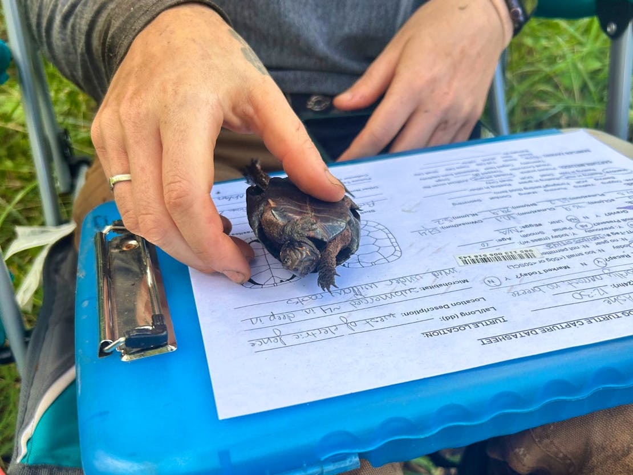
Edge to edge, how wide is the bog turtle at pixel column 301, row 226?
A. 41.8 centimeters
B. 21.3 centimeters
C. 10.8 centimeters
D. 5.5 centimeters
D
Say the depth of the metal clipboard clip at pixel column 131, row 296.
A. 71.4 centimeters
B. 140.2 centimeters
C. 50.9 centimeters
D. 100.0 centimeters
C
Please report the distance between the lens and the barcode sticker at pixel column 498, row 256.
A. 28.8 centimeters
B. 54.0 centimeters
B
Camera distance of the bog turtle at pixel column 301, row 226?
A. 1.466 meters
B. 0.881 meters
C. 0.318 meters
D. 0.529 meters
D
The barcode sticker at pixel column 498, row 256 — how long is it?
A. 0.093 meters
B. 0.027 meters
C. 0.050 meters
C
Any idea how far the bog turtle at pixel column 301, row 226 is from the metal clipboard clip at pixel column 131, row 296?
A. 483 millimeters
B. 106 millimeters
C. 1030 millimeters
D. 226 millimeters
B
